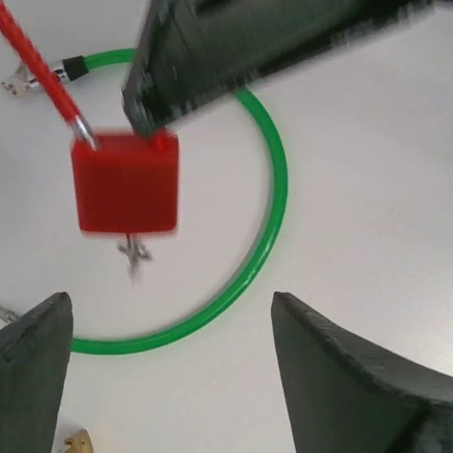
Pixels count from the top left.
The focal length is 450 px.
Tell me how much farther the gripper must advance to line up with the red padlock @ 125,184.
approx. 2.1 cm
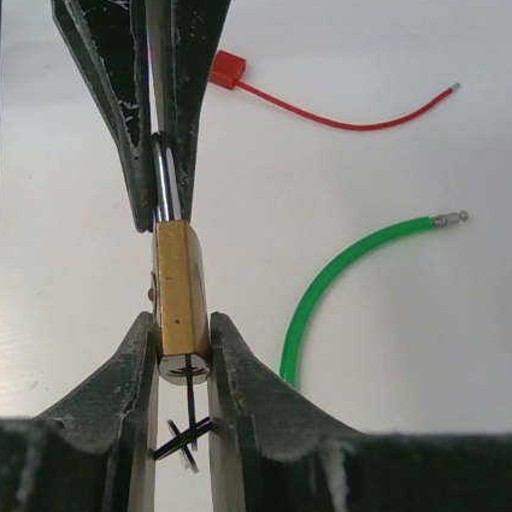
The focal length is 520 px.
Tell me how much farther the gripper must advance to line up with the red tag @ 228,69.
approx. 40.2 cm
